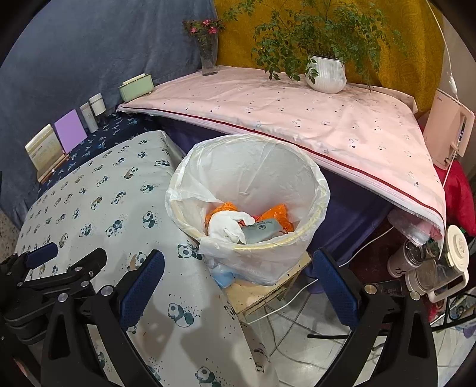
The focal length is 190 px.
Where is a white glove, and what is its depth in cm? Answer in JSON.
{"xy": [228, 226], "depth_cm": 34.7}
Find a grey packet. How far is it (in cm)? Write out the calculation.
Pixel: (262, 231)
Edges: (244, 235), (281, 225)
Span in the image = √((281 − 244)² + (235 − 225)²) = 38 px
Physical span ≈ 7.5 cm
Depth = focal length × physical span ÷ span in the image = 190 × 7.5 ÷ 38 = 37.5 cm
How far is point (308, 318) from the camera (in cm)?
72.0
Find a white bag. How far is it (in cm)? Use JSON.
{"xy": [247, 173], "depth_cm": 41.5}
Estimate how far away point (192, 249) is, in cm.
22.5
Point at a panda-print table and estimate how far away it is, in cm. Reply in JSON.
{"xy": [98, 190], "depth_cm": 32.7}
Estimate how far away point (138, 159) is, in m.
0.385
